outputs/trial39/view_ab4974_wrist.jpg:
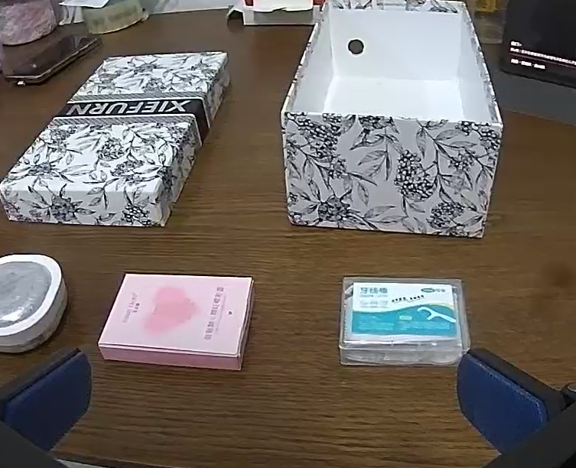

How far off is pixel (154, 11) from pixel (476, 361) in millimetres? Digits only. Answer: 916
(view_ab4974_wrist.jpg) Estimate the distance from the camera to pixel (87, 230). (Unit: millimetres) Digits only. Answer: 458
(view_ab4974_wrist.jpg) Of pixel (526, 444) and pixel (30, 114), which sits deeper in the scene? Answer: pixel (30, 114)
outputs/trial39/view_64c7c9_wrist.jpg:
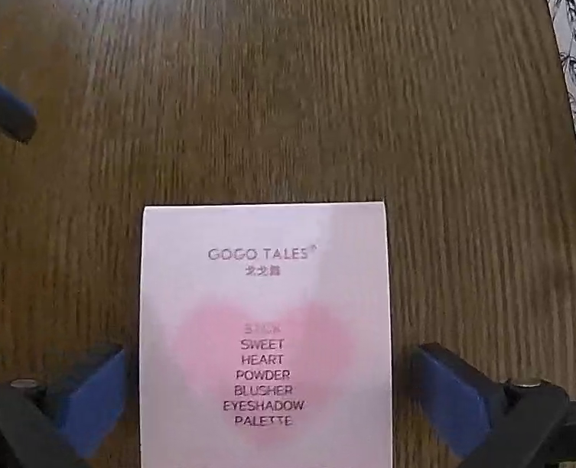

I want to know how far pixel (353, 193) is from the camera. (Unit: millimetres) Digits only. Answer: 167
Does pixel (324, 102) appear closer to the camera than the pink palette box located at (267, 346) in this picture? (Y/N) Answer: N.
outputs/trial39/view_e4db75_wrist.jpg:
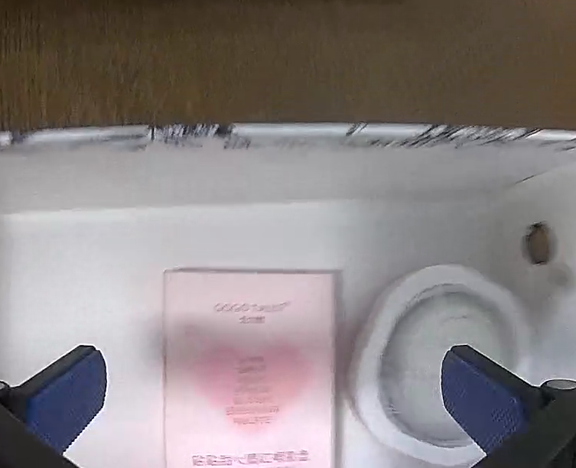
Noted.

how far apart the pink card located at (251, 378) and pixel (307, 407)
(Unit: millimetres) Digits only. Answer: 28
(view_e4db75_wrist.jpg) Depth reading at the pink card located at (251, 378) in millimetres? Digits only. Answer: 224
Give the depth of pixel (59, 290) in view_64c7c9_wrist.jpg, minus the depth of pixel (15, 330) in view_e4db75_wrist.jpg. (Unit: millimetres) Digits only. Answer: -44
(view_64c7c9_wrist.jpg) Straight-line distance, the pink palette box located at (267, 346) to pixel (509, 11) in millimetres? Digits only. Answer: 142
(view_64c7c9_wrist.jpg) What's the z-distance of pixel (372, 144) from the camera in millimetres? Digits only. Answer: 170
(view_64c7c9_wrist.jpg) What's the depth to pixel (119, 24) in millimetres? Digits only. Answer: 179
